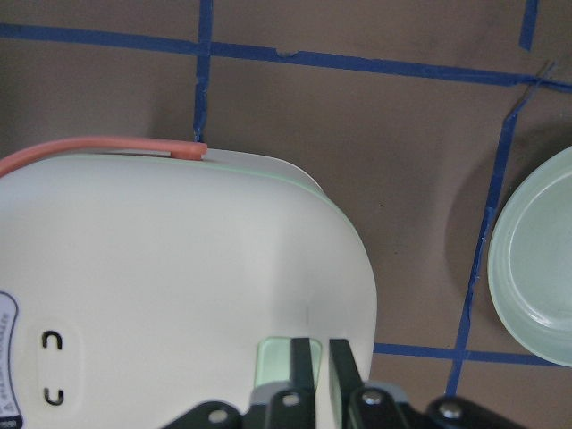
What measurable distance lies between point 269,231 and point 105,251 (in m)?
0.06

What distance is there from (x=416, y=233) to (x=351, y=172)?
7.6 cm

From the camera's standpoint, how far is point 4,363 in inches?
6.40

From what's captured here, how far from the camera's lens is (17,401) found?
16.7 cm

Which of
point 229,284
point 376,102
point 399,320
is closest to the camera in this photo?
point 229,284

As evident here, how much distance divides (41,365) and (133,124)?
0.681ft

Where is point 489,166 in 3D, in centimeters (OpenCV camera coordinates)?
(16.2, -3.9, 33.5)

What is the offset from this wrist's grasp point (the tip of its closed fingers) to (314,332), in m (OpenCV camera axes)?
(-0.001, -0.010, 0.009)

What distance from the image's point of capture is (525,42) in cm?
31.5

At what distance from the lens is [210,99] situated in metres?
0.32

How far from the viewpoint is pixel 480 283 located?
14.07 inches

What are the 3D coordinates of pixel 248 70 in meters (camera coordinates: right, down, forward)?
(-0.030, -0.110, 0.317)

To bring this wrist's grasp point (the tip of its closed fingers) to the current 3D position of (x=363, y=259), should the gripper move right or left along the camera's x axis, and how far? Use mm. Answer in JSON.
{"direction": "right", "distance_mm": 21}

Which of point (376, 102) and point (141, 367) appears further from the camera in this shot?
point (376, 102)

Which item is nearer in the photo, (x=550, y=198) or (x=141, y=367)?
(x=141, y=367)

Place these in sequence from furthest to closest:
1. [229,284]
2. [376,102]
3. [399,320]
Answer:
1. [399,320]
2. [376,102]
3. [229,284]

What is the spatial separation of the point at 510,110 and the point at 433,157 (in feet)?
0.23

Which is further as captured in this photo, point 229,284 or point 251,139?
point 251,139

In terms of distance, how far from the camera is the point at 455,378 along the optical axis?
0.38 meters

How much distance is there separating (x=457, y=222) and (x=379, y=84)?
0.13 metres

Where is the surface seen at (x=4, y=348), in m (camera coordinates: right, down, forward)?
(-0.111, 0.052, 0.161)

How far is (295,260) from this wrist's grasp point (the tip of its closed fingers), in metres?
0.04

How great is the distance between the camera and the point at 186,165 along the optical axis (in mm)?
176

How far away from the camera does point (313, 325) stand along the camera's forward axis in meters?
0.17

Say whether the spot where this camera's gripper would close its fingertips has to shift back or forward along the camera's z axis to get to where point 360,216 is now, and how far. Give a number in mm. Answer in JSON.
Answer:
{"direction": "forward", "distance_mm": 183}

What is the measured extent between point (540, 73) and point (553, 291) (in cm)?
17.9

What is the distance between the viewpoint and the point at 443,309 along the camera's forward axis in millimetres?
362
